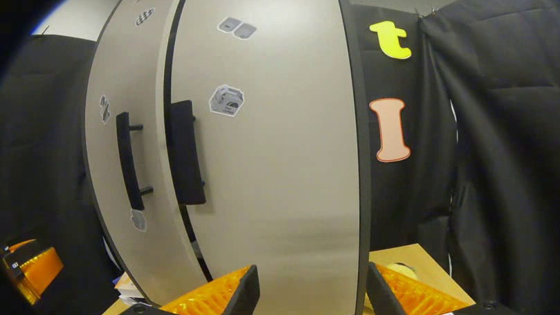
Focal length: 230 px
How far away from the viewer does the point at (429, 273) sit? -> approx. 50.8 cm
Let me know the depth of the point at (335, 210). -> approx. 29.3 cm
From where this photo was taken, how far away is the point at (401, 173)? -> approx. 87.9 cm
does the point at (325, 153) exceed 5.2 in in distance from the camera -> yes
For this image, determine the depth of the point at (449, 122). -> approx. 79.3 cm
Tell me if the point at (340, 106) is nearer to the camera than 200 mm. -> no
